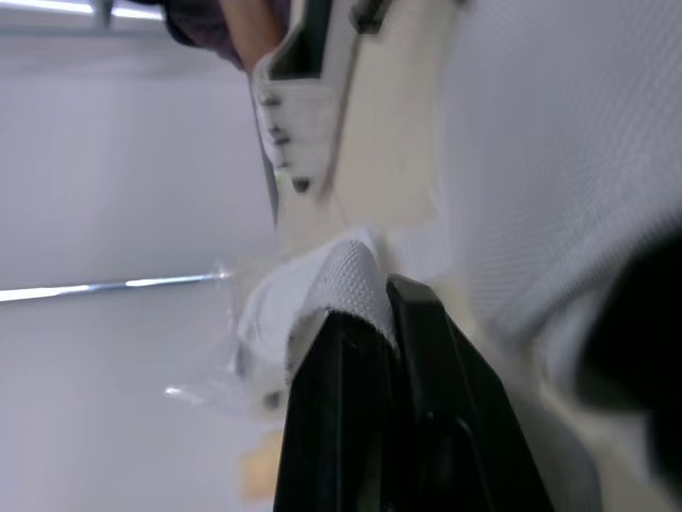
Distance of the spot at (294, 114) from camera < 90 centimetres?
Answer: Yes.
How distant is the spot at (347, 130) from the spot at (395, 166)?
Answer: ~11.5 centimetres.
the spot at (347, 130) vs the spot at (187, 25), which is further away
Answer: The spot at (187, 25).
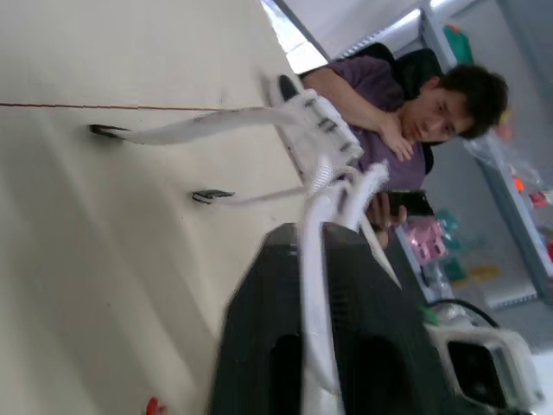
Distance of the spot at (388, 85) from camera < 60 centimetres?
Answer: No.
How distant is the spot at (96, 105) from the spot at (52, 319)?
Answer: ~11.1 centimetres.
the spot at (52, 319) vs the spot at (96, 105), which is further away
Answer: The spot at (96, 105).
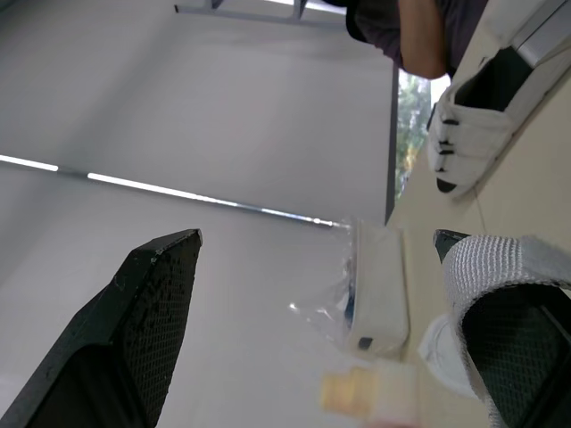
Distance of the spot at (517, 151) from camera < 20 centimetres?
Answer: No.
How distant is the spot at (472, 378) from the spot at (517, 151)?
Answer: ~32.1 centimetres.
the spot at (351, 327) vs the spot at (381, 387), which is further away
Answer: The spot at (351, 327).
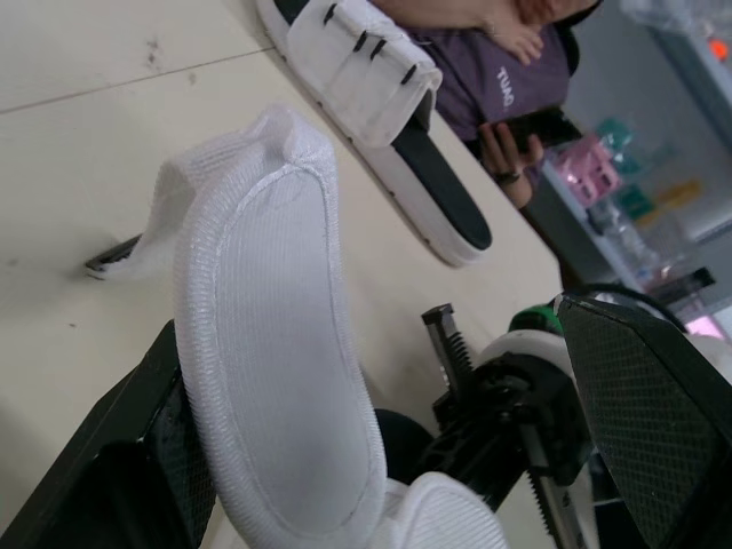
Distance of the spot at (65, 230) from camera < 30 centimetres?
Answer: Yes.
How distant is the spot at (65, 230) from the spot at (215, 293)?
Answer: ~11.8 centimetres.
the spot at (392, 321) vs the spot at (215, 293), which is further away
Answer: The spot at (392, 321).
